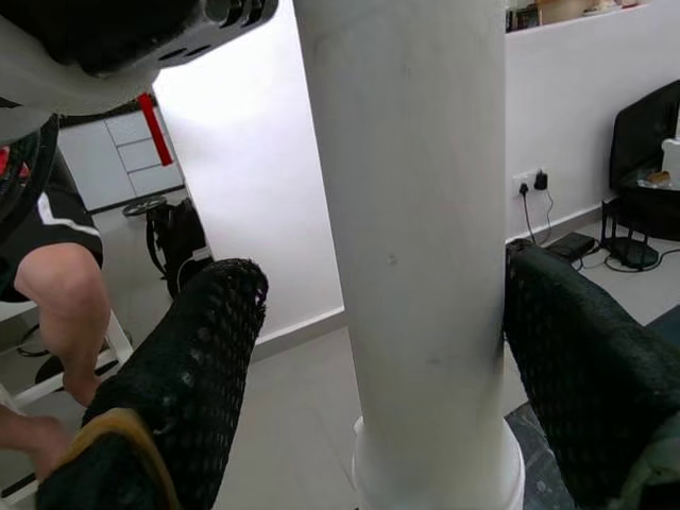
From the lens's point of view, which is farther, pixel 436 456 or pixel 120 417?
pixel 436 456

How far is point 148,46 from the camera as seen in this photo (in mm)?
83

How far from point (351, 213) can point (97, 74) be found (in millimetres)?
63

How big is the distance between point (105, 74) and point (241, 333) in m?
0.063

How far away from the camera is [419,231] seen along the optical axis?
0.251 ft

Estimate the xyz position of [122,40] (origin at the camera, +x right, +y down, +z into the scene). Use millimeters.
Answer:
(-42, -40, 81)

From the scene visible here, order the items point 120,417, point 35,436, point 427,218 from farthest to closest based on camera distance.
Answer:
point 35,436
point 427,218
point 120,417

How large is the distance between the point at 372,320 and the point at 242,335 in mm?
26

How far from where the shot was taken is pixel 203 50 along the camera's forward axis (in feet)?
0.323

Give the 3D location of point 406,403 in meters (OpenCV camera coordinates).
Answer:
(0.013, 0.032, 0.090)

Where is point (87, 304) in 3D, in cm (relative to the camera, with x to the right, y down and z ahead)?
(-49.8, 10.6, 82.9)

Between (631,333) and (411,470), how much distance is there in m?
0.055

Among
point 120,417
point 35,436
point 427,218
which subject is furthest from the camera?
point 35,436

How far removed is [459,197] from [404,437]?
0.175 ft

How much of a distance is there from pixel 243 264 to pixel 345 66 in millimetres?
46

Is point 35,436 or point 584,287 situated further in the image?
point 35,436

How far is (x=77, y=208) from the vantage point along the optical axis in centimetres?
91.4

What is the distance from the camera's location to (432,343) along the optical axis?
0.084 meters

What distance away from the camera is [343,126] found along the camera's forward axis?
0.075m

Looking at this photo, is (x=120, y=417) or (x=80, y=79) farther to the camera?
(x=80, y=79)

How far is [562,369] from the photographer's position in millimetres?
67

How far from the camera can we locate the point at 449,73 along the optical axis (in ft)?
0.222

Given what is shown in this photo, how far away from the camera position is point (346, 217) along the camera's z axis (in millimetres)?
83
